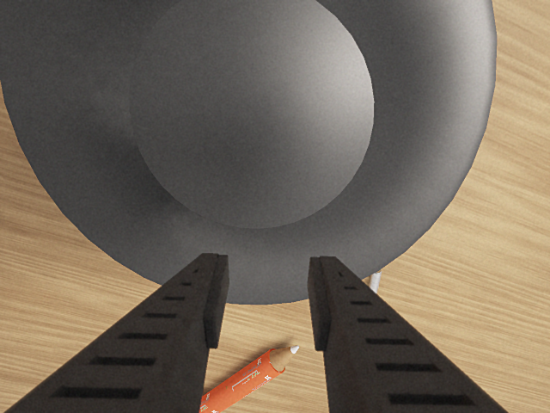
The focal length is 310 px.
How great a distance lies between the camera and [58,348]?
193 millimetres

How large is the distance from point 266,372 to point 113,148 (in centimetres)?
14.7

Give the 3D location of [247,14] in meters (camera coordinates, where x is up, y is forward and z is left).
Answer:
(0.064, 0.105, 0.009)

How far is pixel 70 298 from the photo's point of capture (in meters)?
0.173

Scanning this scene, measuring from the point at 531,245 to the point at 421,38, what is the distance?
0.403 ft

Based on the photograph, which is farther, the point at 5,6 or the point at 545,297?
the point at 545,297

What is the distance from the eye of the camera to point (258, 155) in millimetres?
129

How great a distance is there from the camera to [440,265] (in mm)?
162

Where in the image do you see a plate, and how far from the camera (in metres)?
[249, 126], 0.123 metres

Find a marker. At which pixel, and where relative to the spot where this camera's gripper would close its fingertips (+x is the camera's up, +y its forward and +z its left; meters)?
[247,379], offset (-0.089, 0.109, 0.015)

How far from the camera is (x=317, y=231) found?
0.469 ft

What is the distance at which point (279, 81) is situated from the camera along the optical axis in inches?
4.52

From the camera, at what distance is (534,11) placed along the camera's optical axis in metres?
0.108

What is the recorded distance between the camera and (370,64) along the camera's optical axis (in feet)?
0.366

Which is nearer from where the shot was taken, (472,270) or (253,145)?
(253,145)

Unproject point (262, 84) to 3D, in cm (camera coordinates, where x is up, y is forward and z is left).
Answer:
(4.5, 11.5, 0.5)

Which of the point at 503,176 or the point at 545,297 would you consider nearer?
the point at 503,176

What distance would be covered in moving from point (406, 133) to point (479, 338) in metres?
0.150

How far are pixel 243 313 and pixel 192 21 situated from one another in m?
0.145
